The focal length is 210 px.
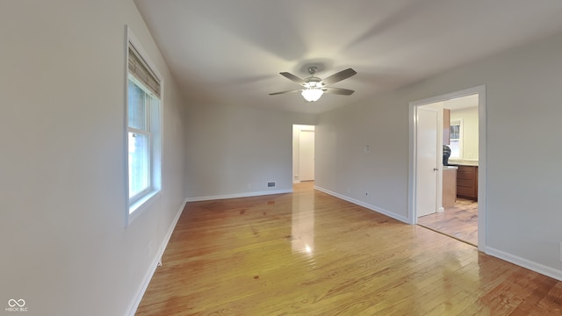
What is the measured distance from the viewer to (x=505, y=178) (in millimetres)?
2375

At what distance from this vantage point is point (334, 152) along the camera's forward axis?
5.55 meters

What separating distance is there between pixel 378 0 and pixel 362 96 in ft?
9.25

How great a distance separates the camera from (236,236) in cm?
303

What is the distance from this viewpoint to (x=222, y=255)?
8.13 feet

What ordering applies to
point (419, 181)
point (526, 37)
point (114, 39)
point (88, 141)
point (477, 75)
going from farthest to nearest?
1. point (419, 181)
2. point (477, 75)
3. point (526, 37)
4. point (114, 39)
5. point (88, 141)

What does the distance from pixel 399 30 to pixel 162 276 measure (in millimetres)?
3272

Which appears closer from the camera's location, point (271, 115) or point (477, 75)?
point (477, 75)

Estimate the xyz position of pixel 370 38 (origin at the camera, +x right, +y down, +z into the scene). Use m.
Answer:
(0.88, -1.18, 2.03)

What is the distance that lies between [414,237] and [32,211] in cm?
372

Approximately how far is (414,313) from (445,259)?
117 centimetres

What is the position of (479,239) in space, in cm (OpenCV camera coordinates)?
(248, 102, 259)

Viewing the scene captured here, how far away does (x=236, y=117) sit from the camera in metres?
5.33

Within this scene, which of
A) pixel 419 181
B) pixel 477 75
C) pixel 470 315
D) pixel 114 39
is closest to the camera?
pixel 114 39

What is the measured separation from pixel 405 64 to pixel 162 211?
3.61 m

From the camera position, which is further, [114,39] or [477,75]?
[477,75]

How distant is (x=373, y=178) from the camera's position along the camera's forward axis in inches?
168

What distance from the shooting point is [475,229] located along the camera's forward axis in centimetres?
320

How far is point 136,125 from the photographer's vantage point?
201 centimetres

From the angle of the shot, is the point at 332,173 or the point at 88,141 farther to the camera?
the point at 332,173

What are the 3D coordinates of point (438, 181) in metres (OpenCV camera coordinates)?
(3.06, 0.45, 4.01)

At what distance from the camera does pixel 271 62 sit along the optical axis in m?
2.58

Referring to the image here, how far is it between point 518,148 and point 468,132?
4.05 meters
